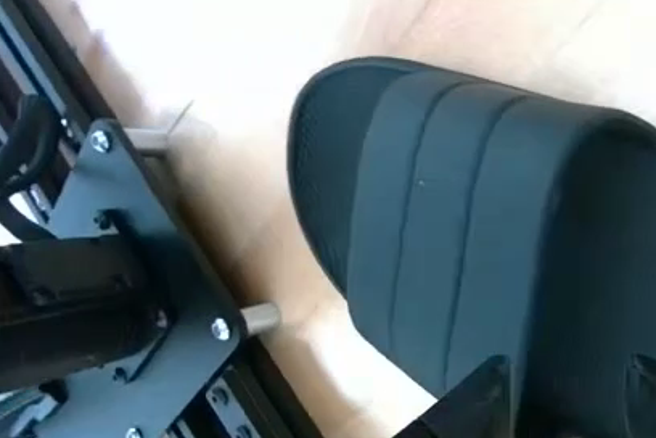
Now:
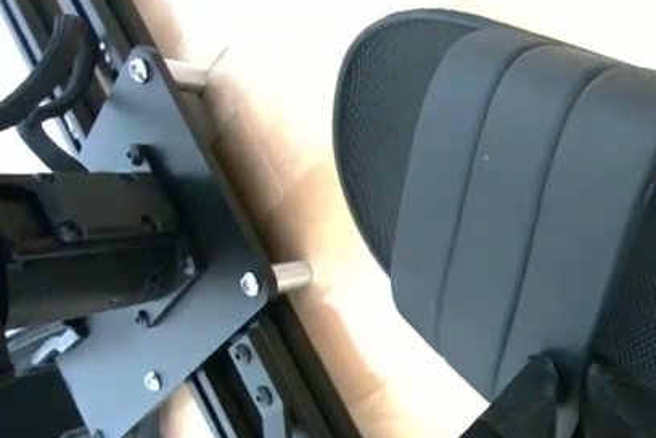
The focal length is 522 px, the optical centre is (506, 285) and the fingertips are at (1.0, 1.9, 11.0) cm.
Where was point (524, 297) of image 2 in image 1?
[457, 303]
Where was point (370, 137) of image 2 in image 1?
[321, 176]
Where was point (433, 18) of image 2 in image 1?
[369, 65]
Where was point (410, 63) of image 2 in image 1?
[351, 107]
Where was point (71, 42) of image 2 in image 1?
[34, 122]
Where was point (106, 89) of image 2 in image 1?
[70, 161]
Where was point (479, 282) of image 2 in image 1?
[420, 296]
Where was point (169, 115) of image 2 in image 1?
[133, 179]
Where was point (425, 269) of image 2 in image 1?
[373, 292]
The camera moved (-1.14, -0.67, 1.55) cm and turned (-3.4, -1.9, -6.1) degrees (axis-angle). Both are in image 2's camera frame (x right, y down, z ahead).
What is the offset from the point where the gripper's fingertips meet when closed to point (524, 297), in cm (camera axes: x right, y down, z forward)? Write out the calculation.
In image 1: (457, 303)
Lens distortion: small
With the camera's turn undone = (457, 303) rotated by (3.4, 1.9, 6.1) degrees = (474, 268)
Disparity in x = 474 - 524 = -50 px
Pixels from centre = 474 - 506 = -32 px
Depth = (focal length * move right - pixels from centre * move ahead) / disparity = (522 * (-1.14) - (-32) * 1.55) / (-50) = (-595.08 - (-49.6)) / (-50) = -545.48 / (-50) = 10.9 cm
Right of the camera = (x - centre x) * depth / focal length = (524 - 506) * 10.9 / 522 = 0.4 cm
Down from the camera = (y - centre y) * depth / focal length = (297 - 285) * 10.9 / 522 = 0.3 cm
Offset = (right, down, depth) - fingertips = (0.4, 0.3, 10.9) - (1.0, 1.9, 11.0) = (-0.6, -1.6, -0.1) cm
Between the fingers? maybe
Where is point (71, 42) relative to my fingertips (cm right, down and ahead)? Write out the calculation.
In image 1: (34, 122)
Lens distortion: small
With the camera's turn undone = (34, 122) rotated by (3.4, 1.9, 6.1) degrees = (75, 44)
Disparity in x = 75 - 71 = 4 px, too small to triangulate
Depth ≈ 21.1 cm
Right of the camera ≈ -17.8 cm
Down from the camera ≈ -9.9 cm
Offset = (right, down, depth) - fingertips = (-17.8, -9.9, 21.1) - (1.0, 1.9, 11.0) = (-18.8, -11.8, 10.1) cm
Between the fingers? no
